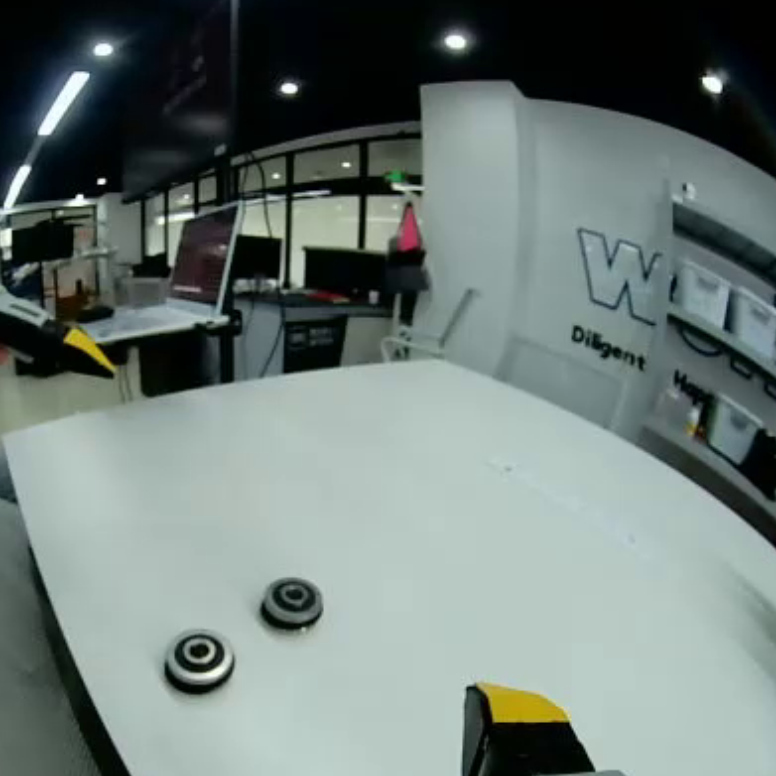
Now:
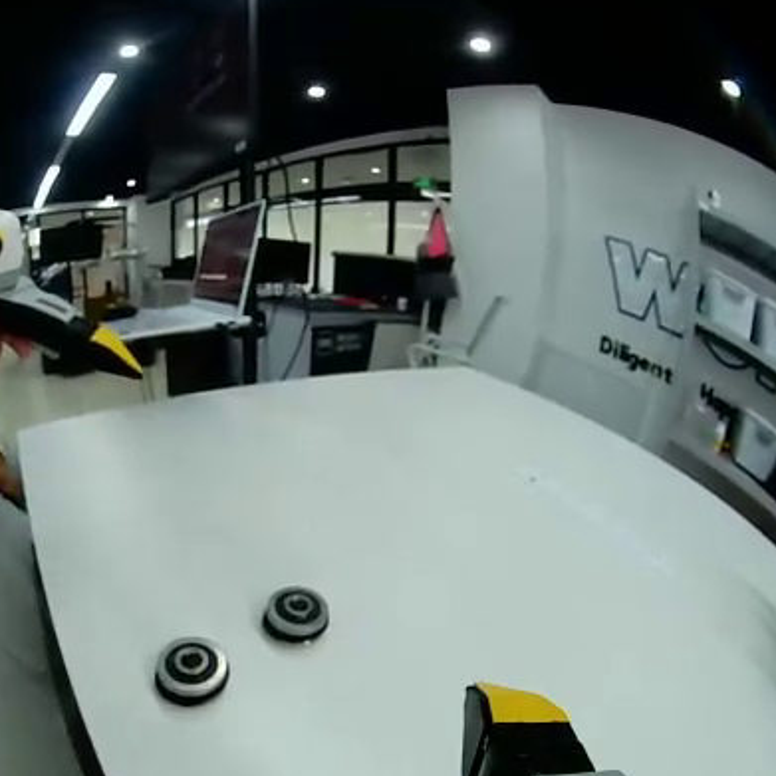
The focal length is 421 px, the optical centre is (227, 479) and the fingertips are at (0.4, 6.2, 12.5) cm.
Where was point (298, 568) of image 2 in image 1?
[289, 560]
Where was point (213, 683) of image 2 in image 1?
[220, 672]
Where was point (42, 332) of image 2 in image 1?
[16, 337]
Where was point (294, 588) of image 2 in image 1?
[290, 578]
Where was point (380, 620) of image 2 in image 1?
[371, 607]
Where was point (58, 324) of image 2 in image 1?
[32, 328]
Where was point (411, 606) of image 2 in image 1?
[400, 593]
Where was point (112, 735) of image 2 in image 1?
[126, 724]
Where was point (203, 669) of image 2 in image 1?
[210, 659]
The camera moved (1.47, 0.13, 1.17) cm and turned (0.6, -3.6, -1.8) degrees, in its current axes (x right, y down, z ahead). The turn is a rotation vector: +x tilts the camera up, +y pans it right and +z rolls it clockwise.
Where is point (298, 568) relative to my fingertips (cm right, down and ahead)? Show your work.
In image 1: (289, 560)
Lens distortion: small
With the camera's turn undone = (289, 560) rotated by (-0.6, 3.6, 1.8) degrees = (314, 568)
Parallax in x = 314 − 298 = 16 px
Pixels from centre = 314 − 227 = 87 px
Depth = (focal length × move right − pixels from centre × move ahead) / parallax = (421 × 1.47 − 87 × 1.17) / 16 = (618.87 − 101.79) / 16 = 517.08 / 16 = 32.3 cm
Right of the camera ≈ 5.6 cm
Down from the camera ≈ 7.0 cm
From the fingertips = (right, down, depth) − fingertips = (5.6, 7.0, 32.3) − (0.4, 6.2, 12.5) = (5.2, 0.8, 19.8) cm
Would closing now pinch that exact spot? no
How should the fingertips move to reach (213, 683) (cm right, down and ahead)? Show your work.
In image 1: (220, 672)
Lens distortion: noticeable, but triangulation still works here
With the camera's turn undone = (220, 672) rotated by (-0.6, 3.6, 1.8) degrees = (240, 678)
Parallax in x = 240 − 213 = 27 px
Pixels from centre = 240 − 227 = 13 px
Depth = (focal length × move right − pixels from centre × move ahead) / parallax = (421 × 1.47 − 13 × 1.17) / 27 = (618.87 − 15.21) / 27 = 603.66 / 27 = 22.4 cm
Right of the camera ≈ -0.8 cm
Down from the camera ≈ 11.8 cm
From the fingertips = (right, down, depth) − fingertips = (-0.8, 11.8, 22.4) − (0.4, 6.2, 12.5) = (-1.2, 5.6, 9.9) cm
Would closing now pinch that exact spot? no
